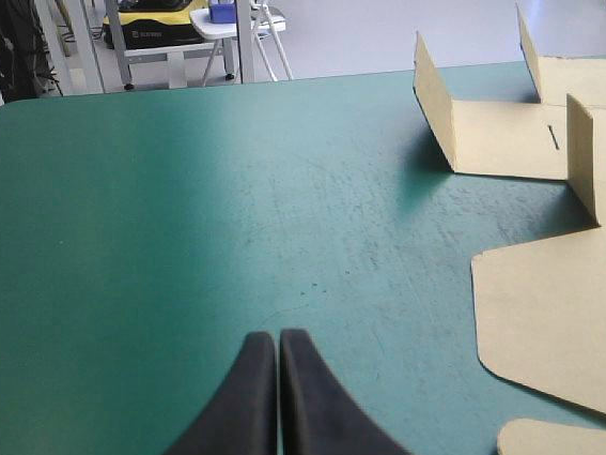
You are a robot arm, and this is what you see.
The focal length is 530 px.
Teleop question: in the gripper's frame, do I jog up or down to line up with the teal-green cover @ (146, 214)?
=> You'd move down.
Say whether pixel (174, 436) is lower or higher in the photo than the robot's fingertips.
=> In the photo, pixel (174, 436) appears lower than the robot's fingertips.
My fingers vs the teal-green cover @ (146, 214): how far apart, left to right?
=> Looks like 4.5 inches to the left.
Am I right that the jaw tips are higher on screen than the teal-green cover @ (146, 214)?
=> No.
